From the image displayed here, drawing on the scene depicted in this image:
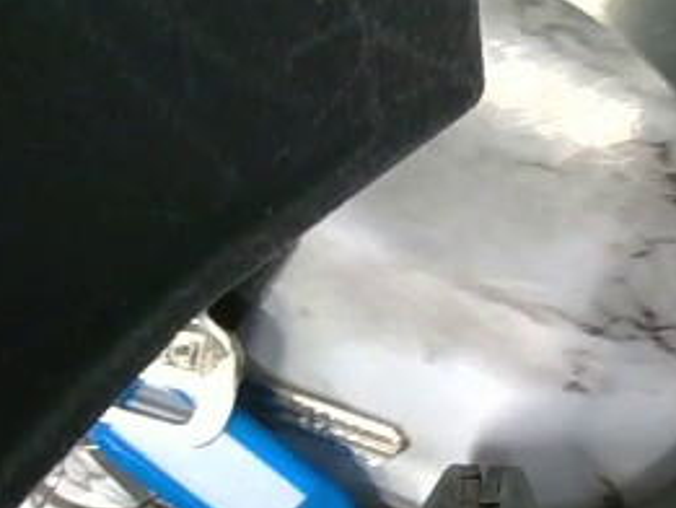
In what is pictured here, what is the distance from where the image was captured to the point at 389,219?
13.9 centimetres

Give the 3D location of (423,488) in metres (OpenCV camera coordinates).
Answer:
(0.013, 0.036, 0.156)

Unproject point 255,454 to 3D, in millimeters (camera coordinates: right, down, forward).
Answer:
(-12, 29, 151)

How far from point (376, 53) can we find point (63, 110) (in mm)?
21

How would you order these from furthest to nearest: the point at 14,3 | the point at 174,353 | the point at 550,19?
the point at 174,353, the point at 550,19, the point at 14,3

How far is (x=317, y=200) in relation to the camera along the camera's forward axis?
0.07m

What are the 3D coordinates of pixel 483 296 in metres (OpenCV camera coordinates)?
(0.020, 0.006, 0.137)

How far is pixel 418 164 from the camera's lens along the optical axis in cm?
13.3

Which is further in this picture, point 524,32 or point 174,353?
point 174,353

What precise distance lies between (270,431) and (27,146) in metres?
0.10

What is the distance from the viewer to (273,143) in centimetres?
6.5

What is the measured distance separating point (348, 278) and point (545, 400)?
3.3cm

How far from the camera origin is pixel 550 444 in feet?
0.46

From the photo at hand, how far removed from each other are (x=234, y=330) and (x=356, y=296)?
0.074 ft

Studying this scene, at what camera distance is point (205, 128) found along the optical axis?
0.201ft

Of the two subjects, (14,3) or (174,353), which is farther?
(174,353)

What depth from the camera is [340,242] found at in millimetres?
144

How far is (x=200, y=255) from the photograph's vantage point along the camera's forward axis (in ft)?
0.21

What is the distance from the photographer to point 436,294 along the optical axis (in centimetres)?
14.0

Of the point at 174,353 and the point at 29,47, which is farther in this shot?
the point at 174,353

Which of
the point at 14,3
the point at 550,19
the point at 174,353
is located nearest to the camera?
the point at 14,3

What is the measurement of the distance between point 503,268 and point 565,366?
1.6 centimetres
